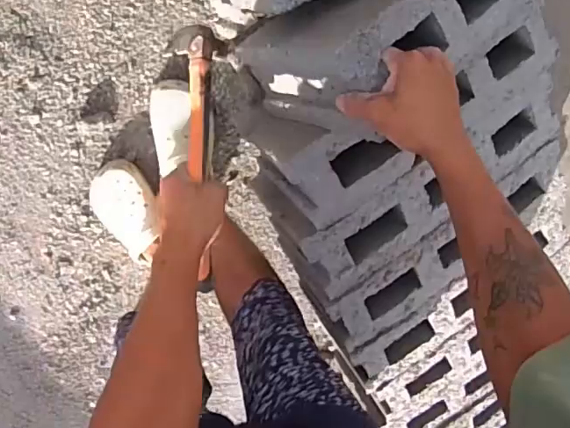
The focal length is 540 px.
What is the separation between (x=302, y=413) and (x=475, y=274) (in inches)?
10.87

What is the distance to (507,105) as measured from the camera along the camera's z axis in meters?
0.617

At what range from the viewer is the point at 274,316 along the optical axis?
661 mm

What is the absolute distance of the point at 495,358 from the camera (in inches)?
14.27

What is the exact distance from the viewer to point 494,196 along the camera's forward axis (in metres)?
0.381

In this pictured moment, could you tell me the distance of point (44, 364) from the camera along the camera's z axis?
1072 mm

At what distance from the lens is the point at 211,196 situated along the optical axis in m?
0.543

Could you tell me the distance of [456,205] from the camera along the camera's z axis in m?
0.400

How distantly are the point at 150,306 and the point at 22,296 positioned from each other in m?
0.671

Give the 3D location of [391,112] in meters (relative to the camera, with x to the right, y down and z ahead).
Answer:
(0.088, -0.082, 0.430)

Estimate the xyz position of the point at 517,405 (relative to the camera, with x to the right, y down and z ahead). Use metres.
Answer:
(0.161, 0.121, 0.322)

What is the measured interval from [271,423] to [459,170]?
0.347 meters

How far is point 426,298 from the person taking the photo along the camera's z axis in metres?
0.695

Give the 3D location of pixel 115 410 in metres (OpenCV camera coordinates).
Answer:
(-0.126, 0.150, 0.376)

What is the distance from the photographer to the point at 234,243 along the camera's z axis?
2.484ft
